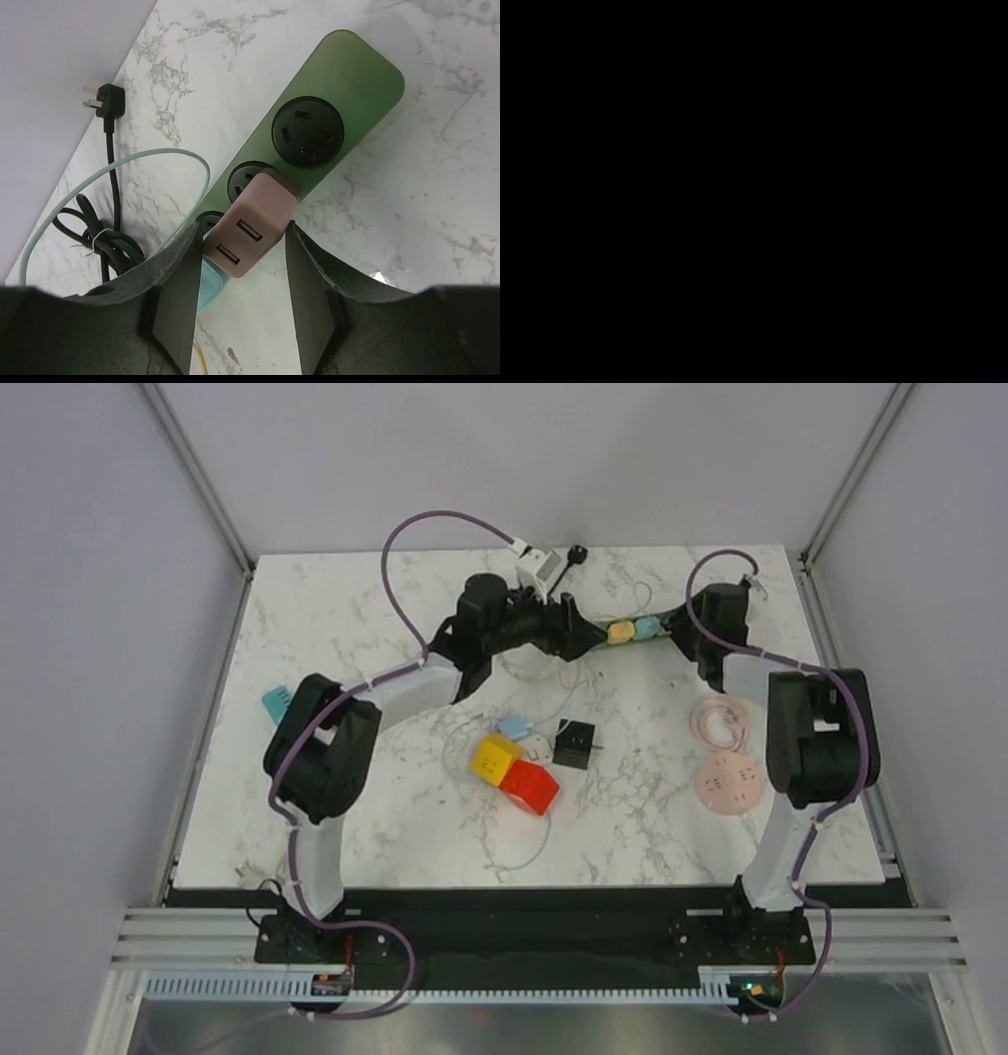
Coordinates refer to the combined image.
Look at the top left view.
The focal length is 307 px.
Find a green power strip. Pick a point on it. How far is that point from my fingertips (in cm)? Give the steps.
Where the fingertips would meet: at (244, 231), depth ≈ 14.9 cm
Green power strip: at (344, 87), depth ≈ 13.8 cm
Forward = object depth - fingertip depth = 13.8 - 14.9 = -1.1 cm
Right of the fingertips ≈ 4.5 cm
Down from the fingertips ≈ -6.7 cm
Total distance = √(forward² + right² + down²) = √((-1.1)² + 4.5² + (-6.7)²) = 8.1 cm
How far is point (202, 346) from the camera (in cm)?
27.0
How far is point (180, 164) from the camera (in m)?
0.280
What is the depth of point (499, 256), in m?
0.136
